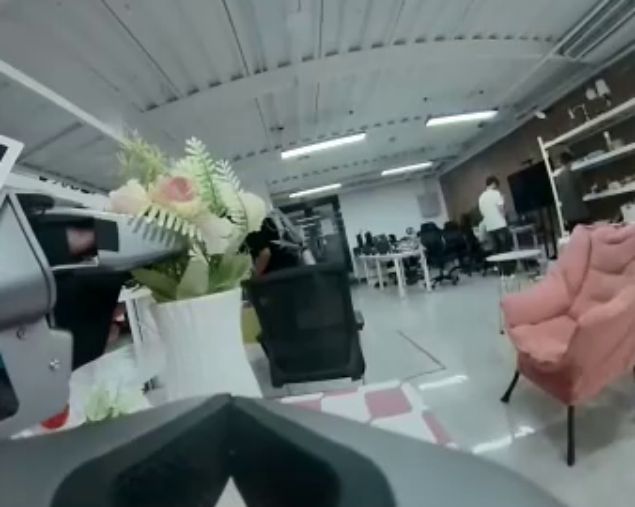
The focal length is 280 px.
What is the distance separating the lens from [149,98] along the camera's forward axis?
2.292 meters

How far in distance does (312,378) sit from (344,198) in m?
4.593

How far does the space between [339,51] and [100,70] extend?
7.321 feet

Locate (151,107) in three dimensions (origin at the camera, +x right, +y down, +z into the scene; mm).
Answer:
(-1650, -1572, 2439)

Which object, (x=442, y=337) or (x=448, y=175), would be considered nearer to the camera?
(x=442, y=337)

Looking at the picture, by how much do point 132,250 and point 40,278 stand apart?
0.066m

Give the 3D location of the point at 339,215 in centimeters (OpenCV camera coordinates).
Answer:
(42.9, -74.8, 564.2)

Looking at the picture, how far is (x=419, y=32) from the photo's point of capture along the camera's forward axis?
2523mm

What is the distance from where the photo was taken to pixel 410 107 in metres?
4.251

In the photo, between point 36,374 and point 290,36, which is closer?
point 36,374

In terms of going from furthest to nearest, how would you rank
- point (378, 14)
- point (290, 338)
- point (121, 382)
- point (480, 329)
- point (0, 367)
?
point (480, 329) → point (378, 14) → point (290, 338) → point (121, 382) → point (0, 367)

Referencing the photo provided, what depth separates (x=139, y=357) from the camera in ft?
4.476

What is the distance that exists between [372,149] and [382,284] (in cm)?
255.6

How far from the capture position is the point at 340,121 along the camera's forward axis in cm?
418.0

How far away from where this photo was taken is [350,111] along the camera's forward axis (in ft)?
12.939

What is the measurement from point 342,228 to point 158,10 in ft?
15.141

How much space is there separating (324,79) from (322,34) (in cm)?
49.6

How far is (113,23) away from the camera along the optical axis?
132.4 cm

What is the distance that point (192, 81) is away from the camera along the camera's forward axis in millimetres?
2320

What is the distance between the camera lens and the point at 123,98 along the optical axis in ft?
6.947

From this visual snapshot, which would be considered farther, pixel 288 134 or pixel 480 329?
pixel 288 134

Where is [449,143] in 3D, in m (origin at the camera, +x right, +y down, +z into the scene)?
(2.788, -2.218, 5.729)

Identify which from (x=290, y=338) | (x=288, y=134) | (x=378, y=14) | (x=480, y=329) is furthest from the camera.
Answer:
(x=288, y=134)
